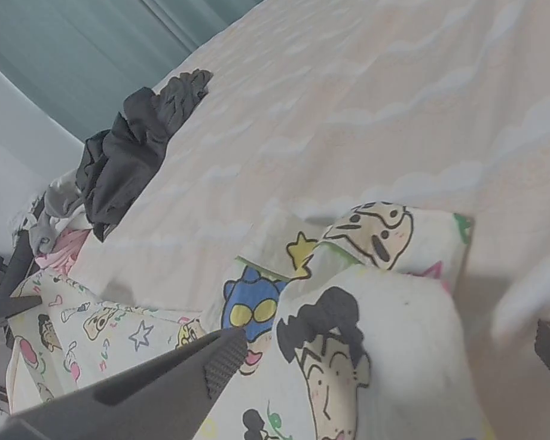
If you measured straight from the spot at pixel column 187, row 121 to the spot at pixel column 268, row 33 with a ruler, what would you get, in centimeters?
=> 25.2 cm
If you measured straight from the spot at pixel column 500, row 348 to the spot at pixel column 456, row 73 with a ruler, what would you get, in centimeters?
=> 16.1 cm
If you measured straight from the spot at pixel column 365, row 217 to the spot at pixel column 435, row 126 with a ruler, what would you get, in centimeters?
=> 6.9 cm
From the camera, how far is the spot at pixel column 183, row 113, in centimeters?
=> 63.3 cm
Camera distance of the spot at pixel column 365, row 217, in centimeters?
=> 15.6 cm
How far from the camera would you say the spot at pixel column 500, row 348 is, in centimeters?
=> 8.2 cm
